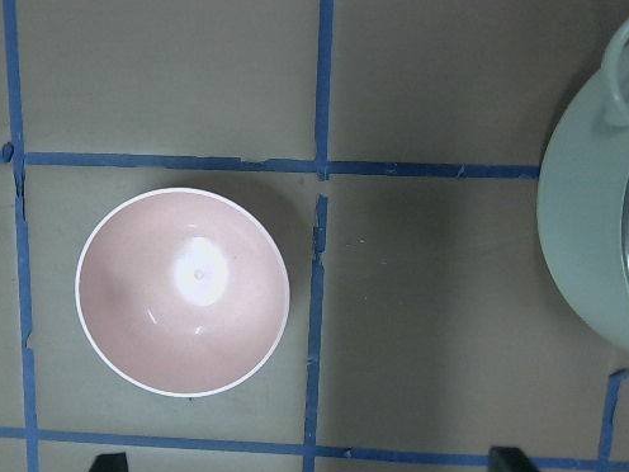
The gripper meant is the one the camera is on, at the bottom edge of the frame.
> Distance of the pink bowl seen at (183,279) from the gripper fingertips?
About 31.6 centimeters.
